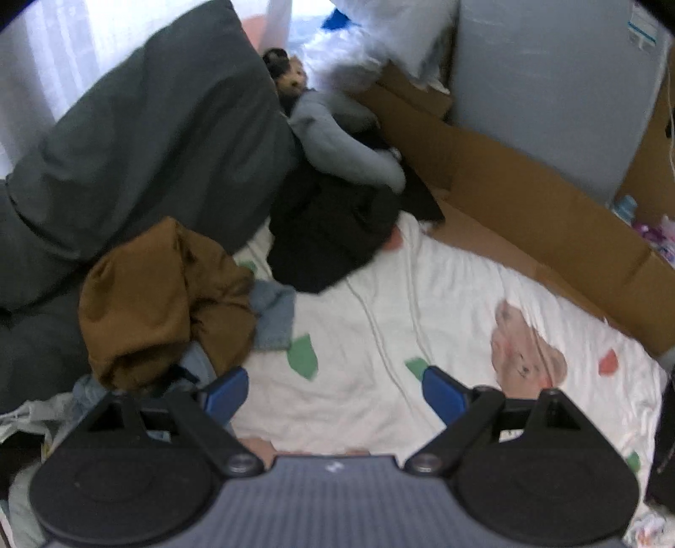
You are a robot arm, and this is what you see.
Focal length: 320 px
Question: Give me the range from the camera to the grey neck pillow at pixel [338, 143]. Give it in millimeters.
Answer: 493

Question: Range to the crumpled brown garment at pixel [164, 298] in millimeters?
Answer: 341

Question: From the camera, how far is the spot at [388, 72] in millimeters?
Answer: 553

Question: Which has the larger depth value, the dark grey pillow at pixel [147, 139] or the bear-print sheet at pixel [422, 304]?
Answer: bear-print sheet

